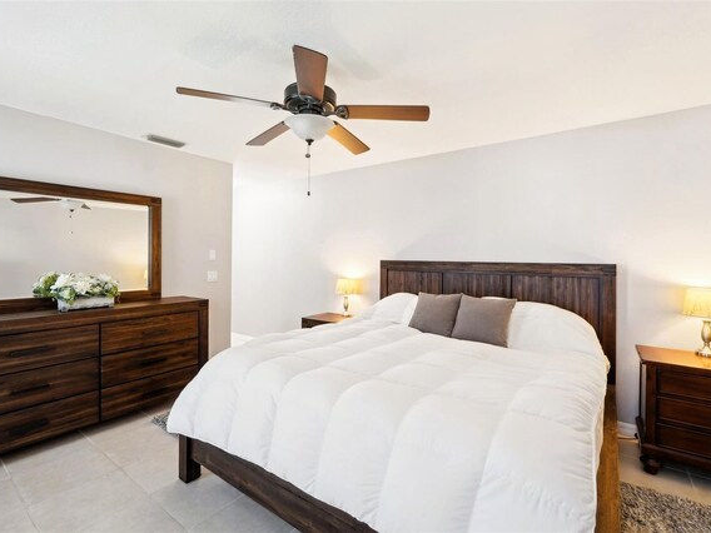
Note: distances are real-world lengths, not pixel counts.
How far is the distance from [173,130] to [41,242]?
139cm

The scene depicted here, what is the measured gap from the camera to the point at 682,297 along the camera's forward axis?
258 cm

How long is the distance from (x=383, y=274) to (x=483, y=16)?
2.74 meters

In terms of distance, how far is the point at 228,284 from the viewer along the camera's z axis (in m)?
4.39

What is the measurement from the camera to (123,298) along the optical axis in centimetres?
340

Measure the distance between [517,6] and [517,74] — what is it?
0.61 meters

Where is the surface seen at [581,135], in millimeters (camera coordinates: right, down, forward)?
(1910, -1105, 2988)

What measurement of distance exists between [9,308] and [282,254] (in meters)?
2.97

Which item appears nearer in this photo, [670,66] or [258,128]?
[670,66]

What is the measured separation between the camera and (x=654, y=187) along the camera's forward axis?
269 cm

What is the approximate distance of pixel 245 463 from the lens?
6.03ft

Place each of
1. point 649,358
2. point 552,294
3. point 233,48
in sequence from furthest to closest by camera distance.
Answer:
point 552,294, point 649,358, point 233,48

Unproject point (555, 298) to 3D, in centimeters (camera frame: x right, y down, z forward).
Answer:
(172, 27, 305)

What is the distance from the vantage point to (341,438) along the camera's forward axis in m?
1.46

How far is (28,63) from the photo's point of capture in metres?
2.17

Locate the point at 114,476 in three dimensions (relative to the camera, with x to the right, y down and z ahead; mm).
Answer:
(-1480, 1290, 2240)

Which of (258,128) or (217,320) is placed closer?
(258,128)

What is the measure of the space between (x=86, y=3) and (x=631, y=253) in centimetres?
374

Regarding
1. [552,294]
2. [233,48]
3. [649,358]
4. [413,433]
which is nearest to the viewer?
[413,433]

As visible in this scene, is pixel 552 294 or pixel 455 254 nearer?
pixel 552 294

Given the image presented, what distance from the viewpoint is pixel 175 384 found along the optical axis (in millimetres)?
3302

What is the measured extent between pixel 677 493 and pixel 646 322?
116 centimetres

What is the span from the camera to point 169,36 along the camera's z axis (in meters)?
1.88
